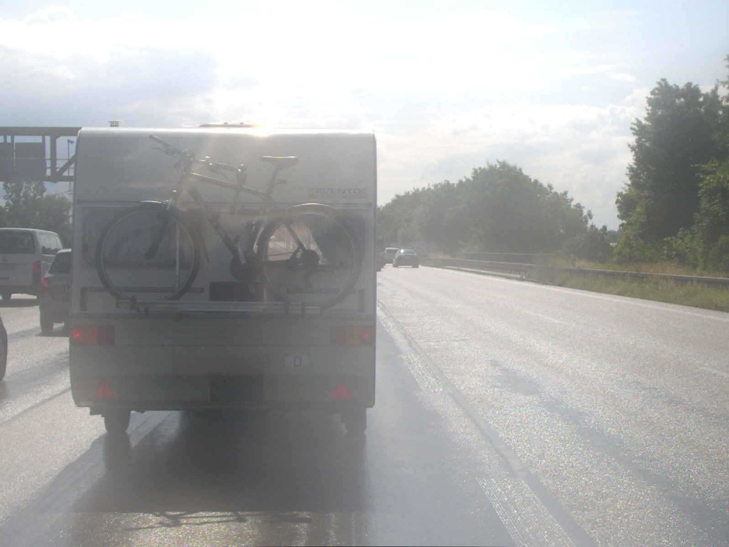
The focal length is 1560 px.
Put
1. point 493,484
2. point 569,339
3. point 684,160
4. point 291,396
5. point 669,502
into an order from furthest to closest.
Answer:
point 684,160 → point 569,339 → point 291,396 → point 493,484 → point 669,502

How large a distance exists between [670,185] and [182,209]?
190 feet

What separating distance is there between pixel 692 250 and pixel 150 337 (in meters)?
51.7

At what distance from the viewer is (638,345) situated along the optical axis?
24.5m

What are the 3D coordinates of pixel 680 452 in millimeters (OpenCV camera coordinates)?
(2396, 1345, 11823)

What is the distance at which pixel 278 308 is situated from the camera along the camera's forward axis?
10283 mm

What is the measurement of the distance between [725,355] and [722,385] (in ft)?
15.8

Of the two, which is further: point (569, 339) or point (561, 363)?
point (569, 339)

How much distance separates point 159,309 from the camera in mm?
10295

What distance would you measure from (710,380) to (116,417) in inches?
362

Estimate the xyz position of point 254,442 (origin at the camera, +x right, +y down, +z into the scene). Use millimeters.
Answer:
(-843, 1293, 12001)

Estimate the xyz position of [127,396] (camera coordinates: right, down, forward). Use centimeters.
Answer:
(-163, 84, 1077)

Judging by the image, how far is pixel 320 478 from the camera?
10.6m

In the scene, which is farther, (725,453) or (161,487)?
(725,453)

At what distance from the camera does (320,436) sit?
1077cm

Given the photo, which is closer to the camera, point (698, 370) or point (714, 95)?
point (698, 370)

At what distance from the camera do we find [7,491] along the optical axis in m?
9.72

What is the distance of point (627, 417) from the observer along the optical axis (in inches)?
542

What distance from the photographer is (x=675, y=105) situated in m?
67.2

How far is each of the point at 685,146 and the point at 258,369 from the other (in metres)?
57.9

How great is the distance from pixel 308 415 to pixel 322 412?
0.41 metres

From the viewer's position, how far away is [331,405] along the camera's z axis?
35.4 ft

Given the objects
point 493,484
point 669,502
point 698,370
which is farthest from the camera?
point 698,370
